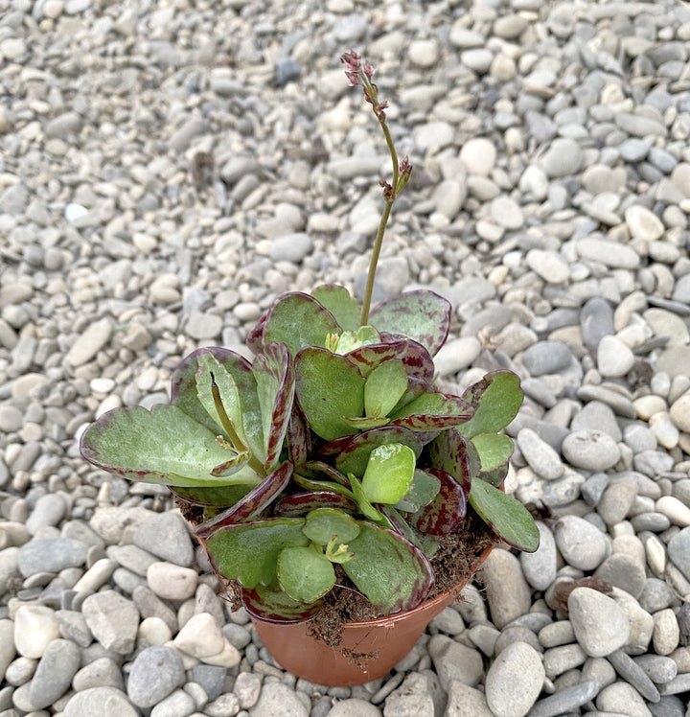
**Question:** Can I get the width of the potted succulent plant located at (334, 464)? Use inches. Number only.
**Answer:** 5.2

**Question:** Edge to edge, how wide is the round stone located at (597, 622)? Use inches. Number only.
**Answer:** 1.1

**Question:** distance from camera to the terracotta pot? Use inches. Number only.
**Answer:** 13.9

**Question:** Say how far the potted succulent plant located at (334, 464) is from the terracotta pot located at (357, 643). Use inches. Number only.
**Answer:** 2.5

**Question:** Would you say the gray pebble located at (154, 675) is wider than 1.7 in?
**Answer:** no

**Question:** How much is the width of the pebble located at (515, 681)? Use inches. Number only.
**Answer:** 0.8

